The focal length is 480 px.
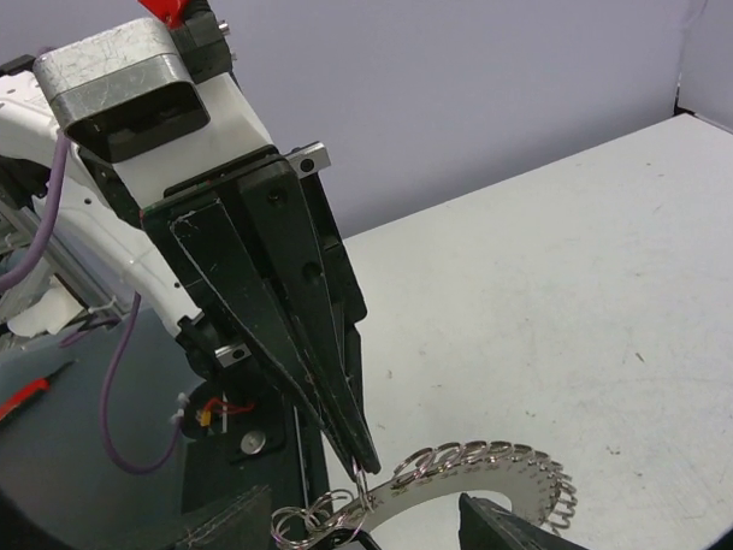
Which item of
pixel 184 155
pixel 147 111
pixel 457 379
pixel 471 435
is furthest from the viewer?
pixel 457 379

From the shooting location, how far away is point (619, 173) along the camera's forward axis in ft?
2.234

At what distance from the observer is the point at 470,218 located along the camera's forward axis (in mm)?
716

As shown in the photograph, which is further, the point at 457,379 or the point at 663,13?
the point at 663,13

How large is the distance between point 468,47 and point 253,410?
57.3 cm

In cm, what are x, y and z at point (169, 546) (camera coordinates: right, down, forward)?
(-3.5, 4.8, 8.2)

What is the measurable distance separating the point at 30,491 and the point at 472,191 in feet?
2.514

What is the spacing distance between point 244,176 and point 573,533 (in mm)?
383

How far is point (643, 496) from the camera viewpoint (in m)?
0.379

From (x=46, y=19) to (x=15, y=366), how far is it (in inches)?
21.91

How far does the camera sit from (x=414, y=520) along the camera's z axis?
423mm

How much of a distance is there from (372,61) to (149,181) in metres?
0.568

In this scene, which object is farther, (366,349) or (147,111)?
(366,349)

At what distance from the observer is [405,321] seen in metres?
0.604

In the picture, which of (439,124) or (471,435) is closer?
(471,435)

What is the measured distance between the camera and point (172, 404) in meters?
0.605

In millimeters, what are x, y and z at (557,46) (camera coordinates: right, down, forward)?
(285, -341, 699)

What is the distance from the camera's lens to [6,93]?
379 mm

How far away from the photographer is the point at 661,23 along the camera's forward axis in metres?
0.707

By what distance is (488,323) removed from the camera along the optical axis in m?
0.560

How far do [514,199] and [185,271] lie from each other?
617 mm

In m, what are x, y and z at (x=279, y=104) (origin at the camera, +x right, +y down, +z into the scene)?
(-0.124, -0.244, 0.673)

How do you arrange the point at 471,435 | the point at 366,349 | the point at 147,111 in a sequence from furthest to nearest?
1. the point at 366,349
2. the point at 471,435
3. the point at 147,111
